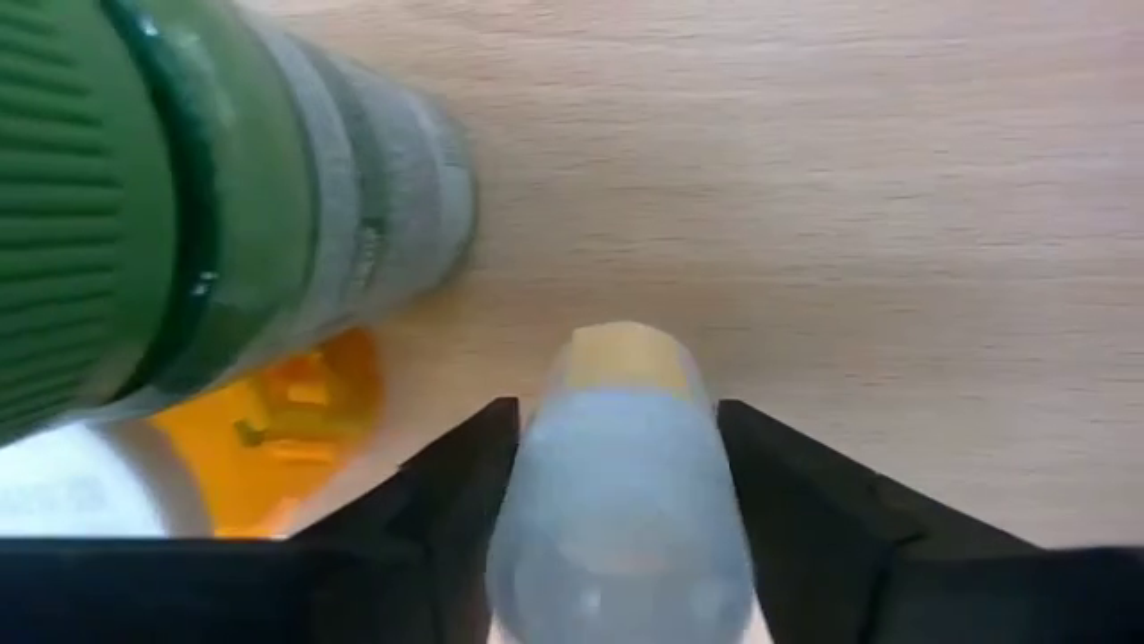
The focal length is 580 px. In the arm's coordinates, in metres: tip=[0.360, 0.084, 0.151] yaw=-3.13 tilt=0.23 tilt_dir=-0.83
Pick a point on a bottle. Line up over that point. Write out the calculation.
Bottle: at (617, 566)
Spot straight below the gripper: (629, 427)
Error right in the picture ≈ 0.002 m
Error up in the picture ≈ -0.002 m
Picture right, in the arm's axes = (cos(yaw), sin(yaw)) = (cos(-3.13), sin(-3.13)) = (-1.000, -0.012)
Picture up, in the arm's axes = (-sin(yaw), cos(yaw)) = (0.012, -1.000)
Move = error right × picture right + error up × picture up = 0.002 × (-1.000, -0.012) + (-0.002) × (0.012, -1.000) = (-0.002, 0.002) m
Target = tip + move = (0.360, 0.084) + (-0.002, 0.002) = (0.358, 0.086) m
Length of the move = √((-0.002)² + 0.002²) = 0.003 m
Lined up already (within 0.02 m)? 0.003 < 0.02, so yes
